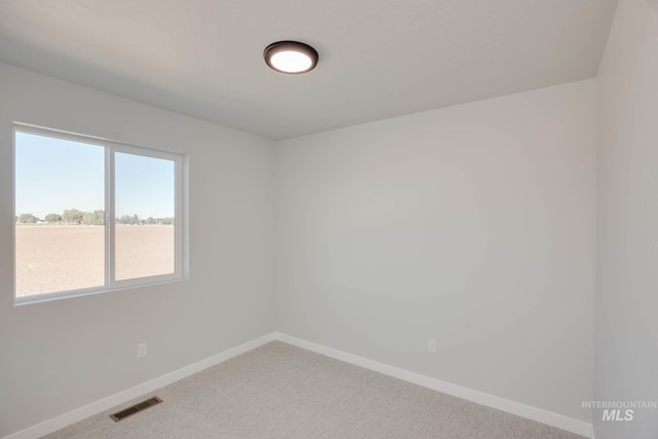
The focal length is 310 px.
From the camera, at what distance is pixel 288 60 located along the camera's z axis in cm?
197

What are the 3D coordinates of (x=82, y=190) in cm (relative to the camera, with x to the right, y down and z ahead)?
(-203, -24, 257)

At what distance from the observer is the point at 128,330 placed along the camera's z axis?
107 inches

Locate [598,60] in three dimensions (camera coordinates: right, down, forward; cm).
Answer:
(173, -102, 200)

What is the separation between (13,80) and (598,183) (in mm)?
4073

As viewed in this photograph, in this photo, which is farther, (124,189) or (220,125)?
(220,125)

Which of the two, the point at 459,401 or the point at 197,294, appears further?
the point at 197,294

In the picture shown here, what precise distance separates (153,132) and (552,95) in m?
3.38

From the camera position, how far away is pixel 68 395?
7.74 feet

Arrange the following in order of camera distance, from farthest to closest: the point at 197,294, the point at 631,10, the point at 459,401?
the point at 197,294
the point at 459,401
the point at 631,10

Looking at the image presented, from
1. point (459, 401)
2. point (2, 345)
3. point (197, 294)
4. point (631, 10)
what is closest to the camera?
point (631, 10)

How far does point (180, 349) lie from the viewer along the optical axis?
3104 millimetres

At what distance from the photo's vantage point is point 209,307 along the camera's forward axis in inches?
133

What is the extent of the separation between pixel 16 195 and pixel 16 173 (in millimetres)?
164

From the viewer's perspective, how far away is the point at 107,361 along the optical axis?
8.46 ft

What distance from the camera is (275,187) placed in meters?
4.17

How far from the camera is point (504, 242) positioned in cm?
259

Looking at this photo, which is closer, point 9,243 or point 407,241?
point 9,243

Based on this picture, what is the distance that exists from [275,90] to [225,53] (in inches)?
23.5

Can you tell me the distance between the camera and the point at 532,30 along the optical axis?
5.61ft

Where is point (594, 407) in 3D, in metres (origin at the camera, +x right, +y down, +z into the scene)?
(1.86, 1.32, 2.19)

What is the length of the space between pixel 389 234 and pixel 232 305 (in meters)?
1.97

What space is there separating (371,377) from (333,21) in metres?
3.03
